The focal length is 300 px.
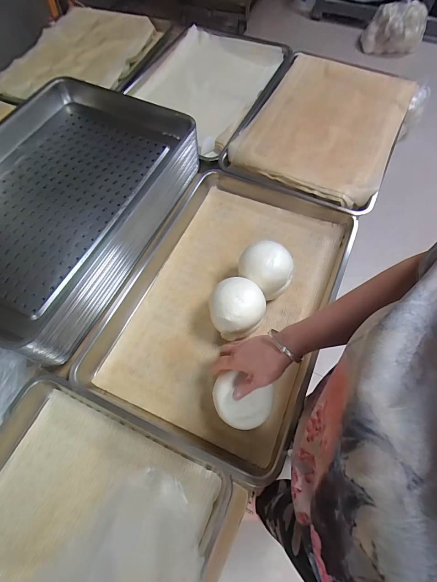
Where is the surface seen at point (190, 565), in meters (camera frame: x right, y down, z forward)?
(-0.028, 0.271, 0.295)

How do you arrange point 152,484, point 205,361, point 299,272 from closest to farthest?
1. point 152,484
2. point 205,361
3. point 299,272

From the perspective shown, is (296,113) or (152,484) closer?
(152,484)

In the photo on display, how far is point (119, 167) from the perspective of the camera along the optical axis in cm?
67.6

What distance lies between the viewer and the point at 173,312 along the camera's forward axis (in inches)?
24.81

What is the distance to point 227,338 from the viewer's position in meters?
0.570

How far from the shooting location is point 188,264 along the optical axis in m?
0.679

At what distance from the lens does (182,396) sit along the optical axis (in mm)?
551

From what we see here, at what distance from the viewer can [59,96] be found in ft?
2.406

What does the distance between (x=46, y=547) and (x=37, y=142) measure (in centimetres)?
78.9

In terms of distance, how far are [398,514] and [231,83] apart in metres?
1.204

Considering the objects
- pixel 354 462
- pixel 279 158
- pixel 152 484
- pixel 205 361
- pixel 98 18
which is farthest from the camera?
pixel 98 18

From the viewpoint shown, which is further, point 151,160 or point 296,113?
point 296,113

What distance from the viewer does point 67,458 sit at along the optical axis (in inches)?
20.32

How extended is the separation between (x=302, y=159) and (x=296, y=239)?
8.06 inches

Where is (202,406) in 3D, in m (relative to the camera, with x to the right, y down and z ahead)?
(-0.029, 0.209, 0.543)

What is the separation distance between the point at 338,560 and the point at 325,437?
0.273 ft

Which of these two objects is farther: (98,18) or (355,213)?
(98,18)

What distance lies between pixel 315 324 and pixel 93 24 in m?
1.254

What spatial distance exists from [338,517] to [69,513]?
0.467 metres

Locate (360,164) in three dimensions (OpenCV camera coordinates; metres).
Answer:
(0.351, -0.314, 0.741)

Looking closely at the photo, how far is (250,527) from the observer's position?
1.107 meters

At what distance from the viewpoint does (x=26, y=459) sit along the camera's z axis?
0.518 metres
